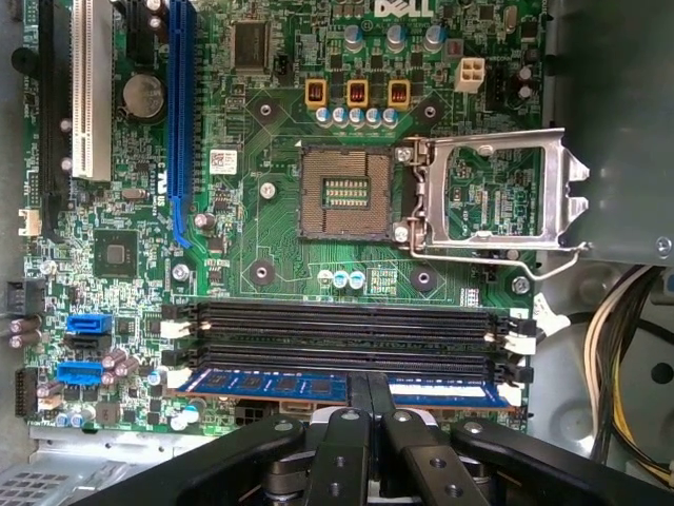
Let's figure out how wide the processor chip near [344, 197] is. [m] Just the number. 0.040
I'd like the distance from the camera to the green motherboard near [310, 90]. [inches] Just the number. 7.3
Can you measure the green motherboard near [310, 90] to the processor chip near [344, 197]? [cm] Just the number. 5.1
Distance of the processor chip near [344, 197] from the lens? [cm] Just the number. 19.1
